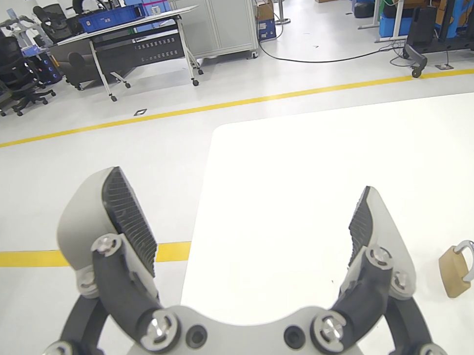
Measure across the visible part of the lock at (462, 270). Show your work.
Real size ≈ 4.3 cm
Opposite edges: (455, 246), (468, 288)
Apparent size = √((468 − 455)² + (288 − 246)²) = 44 px
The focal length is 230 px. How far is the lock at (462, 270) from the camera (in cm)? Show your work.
Distance from the camera = focal length × real size ÷ apparent size = 230 × 4.3 ÷ 44 = 22.5 cm
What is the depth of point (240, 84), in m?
2.45
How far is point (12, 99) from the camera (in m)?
3.52
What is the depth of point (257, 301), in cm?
26.7
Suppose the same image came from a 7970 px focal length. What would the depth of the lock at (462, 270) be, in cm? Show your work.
Distance from the camera = focal length × real size ÷ apparent size = 7970 × 4.3 ÷ 44 = 778.9 cm
